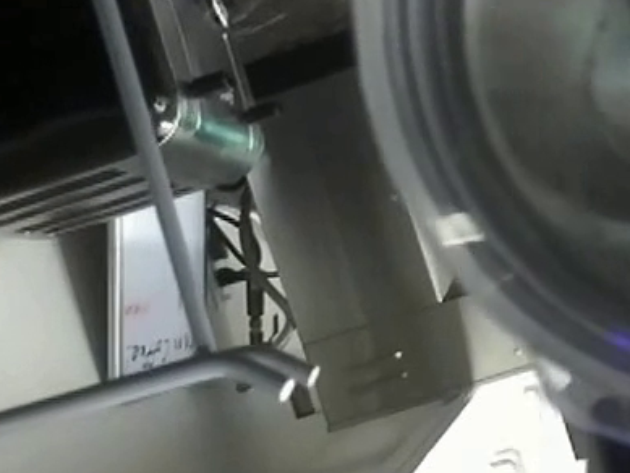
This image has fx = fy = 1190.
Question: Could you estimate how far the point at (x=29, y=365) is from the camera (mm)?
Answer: 1061 millimetres

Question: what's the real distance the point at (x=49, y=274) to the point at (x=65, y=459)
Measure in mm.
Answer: 186 millimetres

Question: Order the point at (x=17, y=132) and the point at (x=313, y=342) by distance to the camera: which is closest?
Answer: the point at (x=17, y=132)

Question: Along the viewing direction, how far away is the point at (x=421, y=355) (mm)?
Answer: 1449 millimetres

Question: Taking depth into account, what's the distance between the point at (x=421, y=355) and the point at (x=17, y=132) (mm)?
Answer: 732 millimetres

